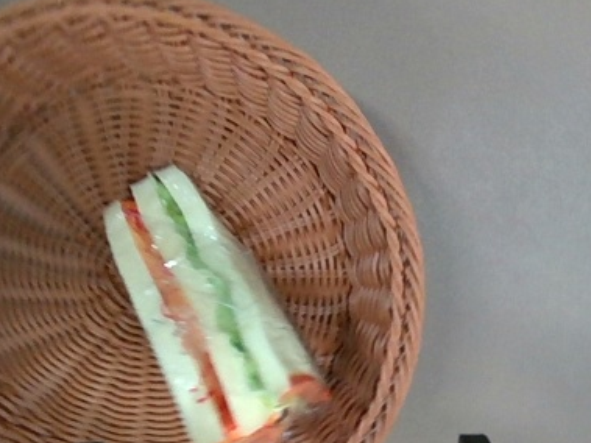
Operator: Which one is farther, camera-wise: the point at (156, 3) or the point at (520, 345)?
Robot: the point at (520, 345)
Operator: For this image, determine the depth of the point at (195, 47).
Robot: 300 millimeters
Operator: Distance of the point at (406, 382) from camera < 400 millimeters? Return a boolean.
Robot: true
